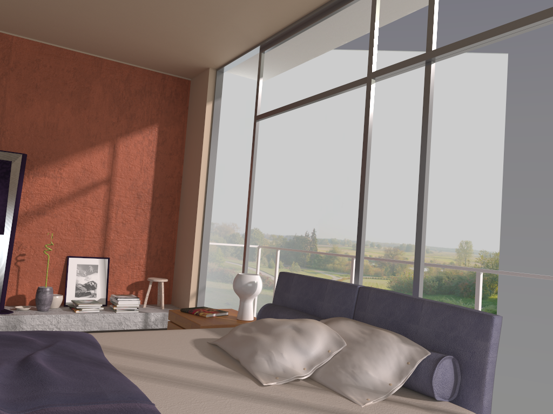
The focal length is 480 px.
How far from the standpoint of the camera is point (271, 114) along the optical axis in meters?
4.63

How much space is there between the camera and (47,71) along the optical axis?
5288 millimetres

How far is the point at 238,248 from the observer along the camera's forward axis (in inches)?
893

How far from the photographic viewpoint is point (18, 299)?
510 centimetres

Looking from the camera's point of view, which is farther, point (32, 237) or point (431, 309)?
point (32, 237)

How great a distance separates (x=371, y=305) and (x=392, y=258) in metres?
19.8

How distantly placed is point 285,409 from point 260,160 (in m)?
21.3

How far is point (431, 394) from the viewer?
198 cm

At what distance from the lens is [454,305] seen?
86.7 inches

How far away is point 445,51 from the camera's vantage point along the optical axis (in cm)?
288

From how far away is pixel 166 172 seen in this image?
5997 mm

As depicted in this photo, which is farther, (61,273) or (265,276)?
(265,276)

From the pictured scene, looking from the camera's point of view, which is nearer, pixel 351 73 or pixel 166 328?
pixel 166 328

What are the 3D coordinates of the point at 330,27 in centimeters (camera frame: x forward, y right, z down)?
(441, 49, -165)

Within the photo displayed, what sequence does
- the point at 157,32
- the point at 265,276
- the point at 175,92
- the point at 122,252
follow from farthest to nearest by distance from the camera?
the point at 265,276 > the point at 175,92 > the point at 122,252 > the point at 157,32

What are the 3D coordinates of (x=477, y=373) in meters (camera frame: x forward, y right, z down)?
(2.00, 0.84, 0.70)

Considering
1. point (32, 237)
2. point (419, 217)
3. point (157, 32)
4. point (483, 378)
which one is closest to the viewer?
point (483, 378)

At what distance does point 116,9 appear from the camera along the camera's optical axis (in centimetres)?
435

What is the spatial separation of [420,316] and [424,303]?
66 mm

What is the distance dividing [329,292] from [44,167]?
382 cm

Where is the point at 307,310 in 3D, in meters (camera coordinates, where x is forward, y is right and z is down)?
(3.03, 0.20, 0.66)

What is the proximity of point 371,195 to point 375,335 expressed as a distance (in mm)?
20280

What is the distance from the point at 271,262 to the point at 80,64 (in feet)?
57.7
